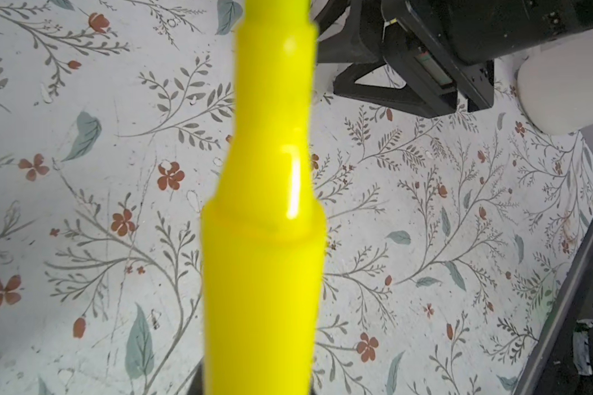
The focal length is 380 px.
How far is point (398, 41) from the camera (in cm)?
19.3
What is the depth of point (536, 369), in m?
0.33
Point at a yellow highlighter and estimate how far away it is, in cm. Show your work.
Position in the image: (287, 216)
Edge pixels: (201, 220), (325, 220)
Span in the image = 325 − 201 = 124 px
Real span ≈ 1.6 cm
Distance = focal length × real span / span in the image = 380 × 1.6 / 124 = 4.9 cm
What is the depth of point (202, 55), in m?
0.24
